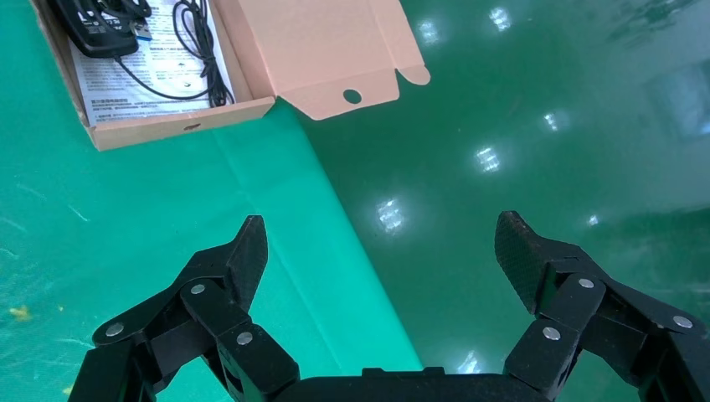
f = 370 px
i need the depth for the point at 289,200
Tell me briefly.

Roughly 17.7 inches.

Tell me whether the point at 75,165 is closer to the camera than the point at 211,123. Write 1 for yes and 0 for no.

1

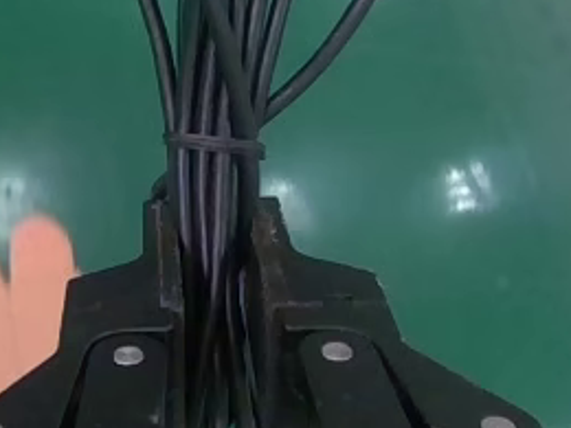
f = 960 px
i need the depth for the point at 126,396
Tell me briefly.

Roughly 4.1 inches.

Tell me whether the point at 411,402 is closer to the camera than the point at 200,108. Write 1 for yes and 0 for no.

1

